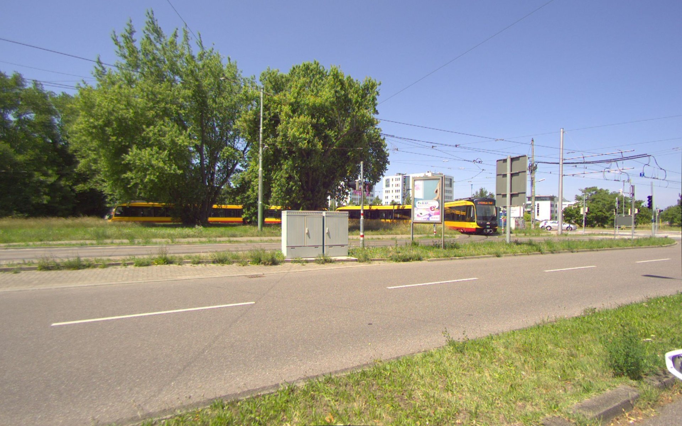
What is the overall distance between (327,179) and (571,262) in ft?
76.7

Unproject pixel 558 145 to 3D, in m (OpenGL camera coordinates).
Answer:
(21.38, 6.71, -34.74)

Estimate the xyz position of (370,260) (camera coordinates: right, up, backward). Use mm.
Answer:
(936, -1511, -12160)

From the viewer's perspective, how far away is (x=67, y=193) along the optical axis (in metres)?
60.1

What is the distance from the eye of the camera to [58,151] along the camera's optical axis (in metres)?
62.7

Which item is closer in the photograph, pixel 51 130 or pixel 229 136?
pixel 229 136

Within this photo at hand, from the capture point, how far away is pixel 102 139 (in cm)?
3097

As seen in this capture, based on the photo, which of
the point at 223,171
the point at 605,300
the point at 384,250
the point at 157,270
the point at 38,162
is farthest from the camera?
the point at 38,162

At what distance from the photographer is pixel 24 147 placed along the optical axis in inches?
2226

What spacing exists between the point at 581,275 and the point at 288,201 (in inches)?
940

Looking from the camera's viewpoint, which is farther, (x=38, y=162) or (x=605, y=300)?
(x=38, y=162)

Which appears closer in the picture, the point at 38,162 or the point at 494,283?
the point at 494,283

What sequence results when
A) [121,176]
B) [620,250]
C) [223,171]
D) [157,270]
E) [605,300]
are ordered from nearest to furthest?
[605,300] < [157,270] < [620,250] < [121,176] < [223,171]

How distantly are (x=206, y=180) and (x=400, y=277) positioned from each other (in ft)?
128

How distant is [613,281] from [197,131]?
1647 inches

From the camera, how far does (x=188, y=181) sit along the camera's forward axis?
38957 mm

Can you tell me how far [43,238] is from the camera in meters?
15.6

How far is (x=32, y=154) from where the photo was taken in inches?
2199

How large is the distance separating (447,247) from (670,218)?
7867 cm

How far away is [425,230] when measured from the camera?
26.6 m

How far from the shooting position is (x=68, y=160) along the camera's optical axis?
65670 mm

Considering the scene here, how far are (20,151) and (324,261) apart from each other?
69.2 metres

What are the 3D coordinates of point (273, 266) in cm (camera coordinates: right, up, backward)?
(-218, -151, -1082)
